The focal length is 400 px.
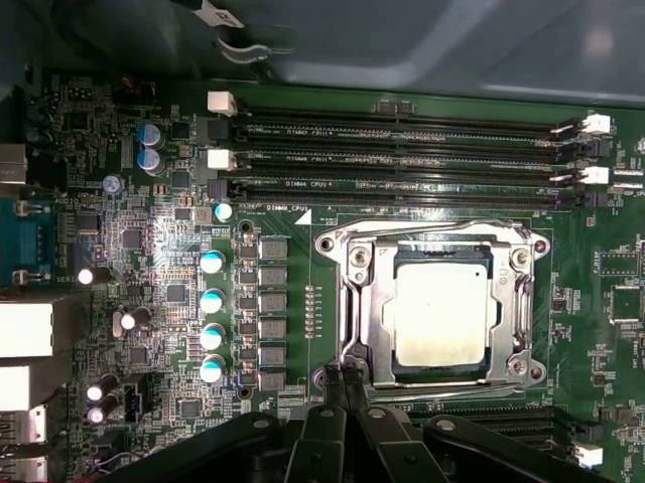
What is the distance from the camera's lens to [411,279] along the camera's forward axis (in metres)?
0.162

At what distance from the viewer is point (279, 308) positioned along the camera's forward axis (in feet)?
0.513

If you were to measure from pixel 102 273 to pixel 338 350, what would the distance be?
0.097m

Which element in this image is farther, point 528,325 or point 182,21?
point 528,325

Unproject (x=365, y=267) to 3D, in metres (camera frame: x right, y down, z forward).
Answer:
(0.018, 0.007, 0.162)

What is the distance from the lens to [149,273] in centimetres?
15.6

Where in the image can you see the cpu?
(443,307)

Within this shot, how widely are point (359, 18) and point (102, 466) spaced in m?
0.180

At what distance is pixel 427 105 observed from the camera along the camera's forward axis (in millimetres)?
168

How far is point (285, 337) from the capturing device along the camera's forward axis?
0.537 feet

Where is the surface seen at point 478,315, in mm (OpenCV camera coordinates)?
(66, 28, 166)

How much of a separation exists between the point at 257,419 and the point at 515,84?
0.157 metres

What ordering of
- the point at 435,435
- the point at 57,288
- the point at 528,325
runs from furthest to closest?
the point at 528,325
the point at 57,288
the point at 435,435

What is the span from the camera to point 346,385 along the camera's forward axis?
14.3 cm

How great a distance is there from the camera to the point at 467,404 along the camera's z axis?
6.89 inches

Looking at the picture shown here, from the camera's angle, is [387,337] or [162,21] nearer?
[162,21]

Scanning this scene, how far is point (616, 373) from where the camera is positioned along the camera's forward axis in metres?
0.185

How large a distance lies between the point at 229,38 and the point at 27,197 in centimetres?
9.5
